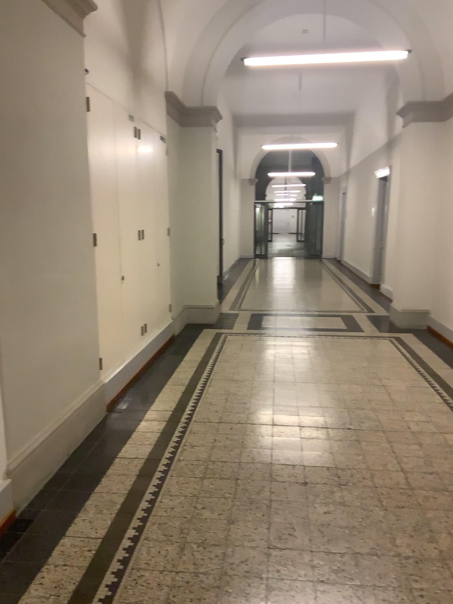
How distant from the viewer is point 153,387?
4531 mm

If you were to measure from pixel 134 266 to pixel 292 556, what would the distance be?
3135 mm

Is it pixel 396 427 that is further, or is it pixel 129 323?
pixel 129 323

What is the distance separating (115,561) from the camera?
2.26 meters

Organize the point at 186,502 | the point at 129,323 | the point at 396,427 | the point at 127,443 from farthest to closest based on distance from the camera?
the point at 129,323
the point at 396,427
the point at 127,443
the point at 186,502

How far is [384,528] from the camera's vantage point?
248cm

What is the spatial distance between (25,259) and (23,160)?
1.71ft

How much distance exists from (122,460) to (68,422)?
43 centimetres

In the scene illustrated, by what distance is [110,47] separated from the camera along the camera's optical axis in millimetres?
4055

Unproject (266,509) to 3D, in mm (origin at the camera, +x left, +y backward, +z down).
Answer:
(-218, -2646, 1135)

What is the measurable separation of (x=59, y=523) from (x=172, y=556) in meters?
0.64

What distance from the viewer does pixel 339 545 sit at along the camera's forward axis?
7.73 ft

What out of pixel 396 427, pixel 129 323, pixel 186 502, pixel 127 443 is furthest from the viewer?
pixel 129 323

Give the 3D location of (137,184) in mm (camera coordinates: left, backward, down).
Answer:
(848, -4777, -1064)

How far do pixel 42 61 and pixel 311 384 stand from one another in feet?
10.8

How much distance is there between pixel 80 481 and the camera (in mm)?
2906

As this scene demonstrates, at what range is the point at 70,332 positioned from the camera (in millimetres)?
3311

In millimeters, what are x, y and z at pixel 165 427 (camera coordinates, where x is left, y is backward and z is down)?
(446, -3688, 972)

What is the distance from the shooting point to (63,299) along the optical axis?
10.5 ft

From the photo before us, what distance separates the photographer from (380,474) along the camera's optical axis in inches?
118

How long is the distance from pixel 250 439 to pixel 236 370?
59.4 inches

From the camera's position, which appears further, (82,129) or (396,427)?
(396,427)

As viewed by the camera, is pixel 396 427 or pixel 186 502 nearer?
pixel 186 502
